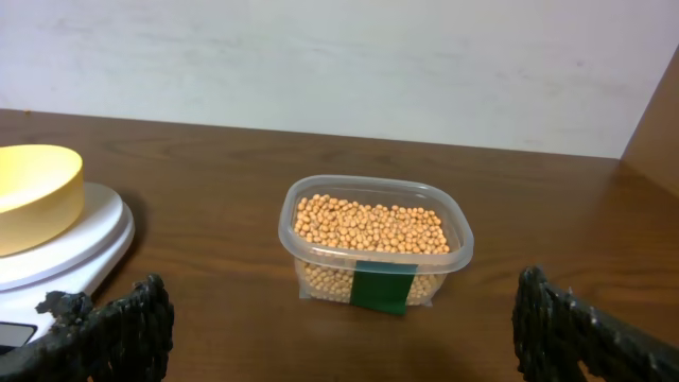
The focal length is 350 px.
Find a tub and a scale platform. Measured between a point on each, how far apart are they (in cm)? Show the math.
Tub: pixel (373, 292), depth: about 27.9 cm
Scale platform: pixel (79, 244), depth: about 27.6 cm
Gap in the image plane: about 24.2 cm
Depth gap = 27.9 - 27.6 = 0.3 cm
Straight-line distance = sqrt(gap in the image plane^2 + depth gap^2) = sqrt(24.2^2 + 0.3^2) = 24.2 cm
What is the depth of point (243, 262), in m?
0.334
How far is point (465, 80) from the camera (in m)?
0.567
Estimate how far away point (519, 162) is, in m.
0.598
